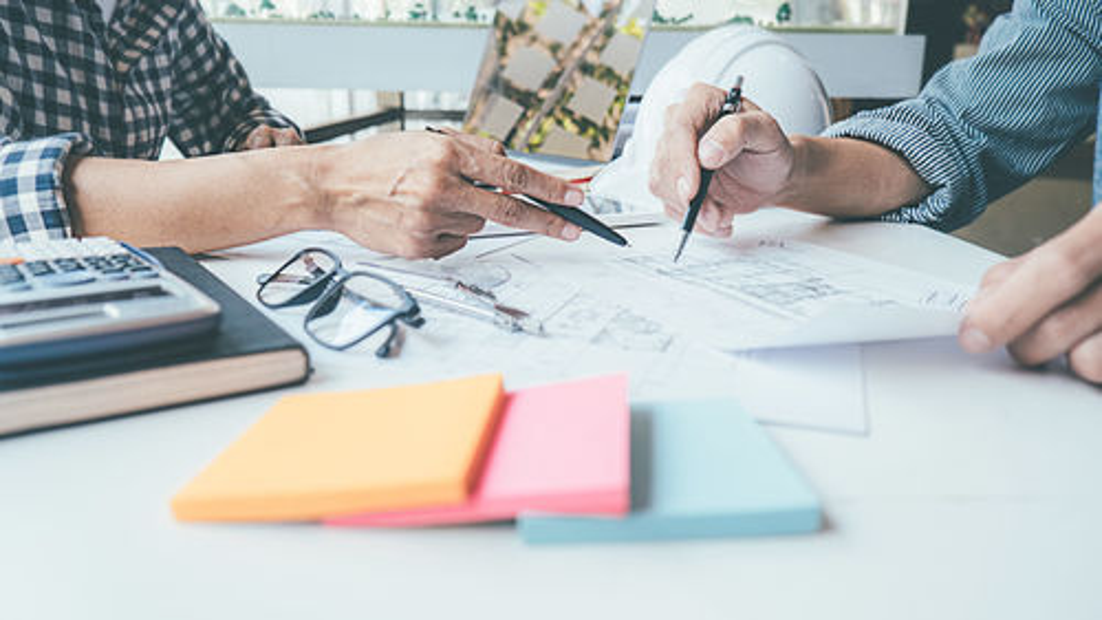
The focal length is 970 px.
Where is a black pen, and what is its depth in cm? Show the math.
Location: (560, 210)
Edges: (426, 129), (627, 243)
Apparent size = √((627 - 426)² + (243 - 129)²) = 231 px
Physical size ≈ 14.4 cm
Distance from the camera = focal length · physical size / apparent size = 970 · 14.4 / 231 = 60.5 cm
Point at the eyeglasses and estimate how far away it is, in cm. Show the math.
Location: (340, 301)
Edges: (263, 274), (417, 327)
Apparent size = √((417 - 263)² + (327 - 274)²) = 163 px
Physical size ≈ 8.7 cm
Distance from the camera = focal length · physical size / apparent size = 970 · 8.7 / 163 = 51.8 cm
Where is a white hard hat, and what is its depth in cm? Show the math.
Location: (717, 69)
Edges: (591, 184), (798, 54)
Apparent size = √((798 - 591)² + (184 - 54)²) = 244 px
Physical size ≈ 20.6 cm
Distance from the camera = focal length · physical size / apparent size = 970 · 20.6 / 244 = 81.9 cm
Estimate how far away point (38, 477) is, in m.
0.37
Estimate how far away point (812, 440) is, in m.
0.39
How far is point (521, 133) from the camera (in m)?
0.89
